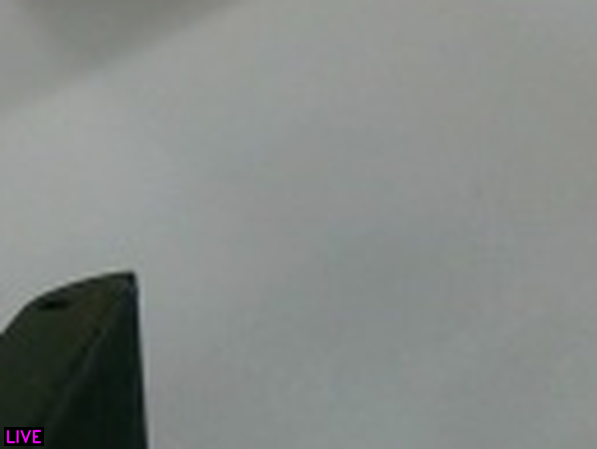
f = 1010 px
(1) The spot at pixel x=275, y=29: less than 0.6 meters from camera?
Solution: yes
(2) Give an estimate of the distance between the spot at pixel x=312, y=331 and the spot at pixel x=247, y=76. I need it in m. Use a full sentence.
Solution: Between the spot at pixel x=312, y=331 and the spot at pixel x=247, y=76, the distance is 0.072 meters.
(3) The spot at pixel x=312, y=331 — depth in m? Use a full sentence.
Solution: The spot at pixel x=312, y=331 is at a depth of 0.178 meters.
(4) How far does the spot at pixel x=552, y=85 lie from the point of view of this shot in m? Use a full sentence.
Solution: From the look of it, the spot at pixel x=552, y=85 is 0.217 meters from the camera.
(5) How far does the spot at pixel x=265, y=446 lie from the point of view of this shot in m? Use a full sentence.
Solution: The spot at pixel x=265, y=446 lies at roughly 0.163 meters from the camera.
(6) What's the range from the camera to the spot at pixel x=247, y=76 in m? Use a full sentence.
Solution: In camera coordinates, the spot at pixel x=247, y=76 has a depth of 0.226 meters.
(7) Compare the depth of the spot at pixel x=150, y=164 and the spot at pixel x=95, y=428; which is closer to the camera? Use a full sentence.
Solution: Of the two, the spot at pixel x=150, y=164 and the spot at pixel x=95, y=428, the one nearest the camera is the spot at pixel x=95, y=428.
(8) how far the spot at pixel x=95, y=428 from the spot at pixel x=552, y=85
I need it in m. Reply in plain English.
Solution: Straight-line distance, the spot at pixel x=95, y=428 to the spot at pixel x=552, y=85: 0.158 meters.
